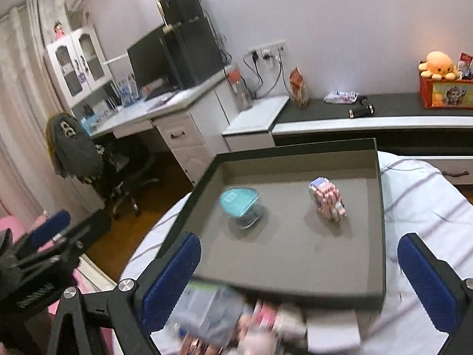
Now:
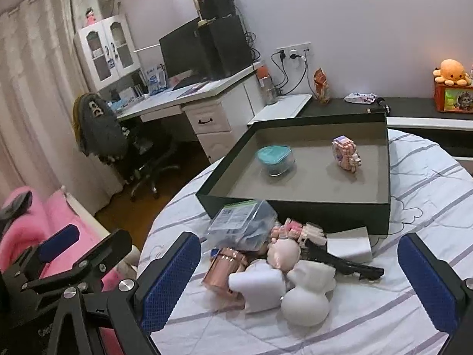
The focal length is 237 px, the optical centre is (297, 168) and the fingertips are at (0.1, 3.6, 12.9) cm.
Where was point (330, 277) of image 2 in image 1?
out of view
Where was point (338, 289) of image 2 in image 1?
out of view
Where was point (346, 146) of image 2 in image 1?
[327, 194]
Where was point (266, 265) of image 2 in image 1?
out of view
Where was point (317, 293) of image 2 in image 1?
out of view
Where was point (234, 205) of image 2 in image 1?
[193, 285]
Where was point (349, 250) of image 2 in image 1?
[334, 343]
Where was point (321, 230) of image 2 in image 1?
[299, 315]
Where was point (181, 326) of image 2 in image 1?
out of view
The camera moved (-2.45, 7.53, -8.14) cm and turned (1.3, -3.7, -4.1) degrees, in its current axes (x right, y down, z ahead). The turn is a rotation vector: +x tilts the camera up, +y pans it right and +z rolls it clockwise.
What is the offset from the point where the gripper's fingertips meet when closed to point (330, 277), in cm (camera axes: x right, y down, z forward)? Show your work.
Same point in image 1: out of view, so can't triangulate
Depth by eye ≈ 21.0 cm
Right of the camera ≈ 3.2 cm
Down from the camera ≈ 10.6 cm
Offset = (right, down, depth) - fingertips = (3.2, 10.6, 21.0) - (0.1, 3.6, 12.9) = (3.1, 7.0, 8.1) cm
Between the fingers? no
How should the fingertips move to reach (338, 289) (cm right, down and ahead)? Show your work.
Same point in image 1: out of view, so can't triangulate
Depth by eye ≈ 23.0 cm
Right of the camera ≈ 4.4 cm
Down from the camera ≈ 13.1 cm
Offset = (right, down, depth) - fingertips = (4.4, 13.1, 23.0) - (0.1, 3.6, 12.9) = (4.3, 9.5, 10.1) cm
Between the fingers? no
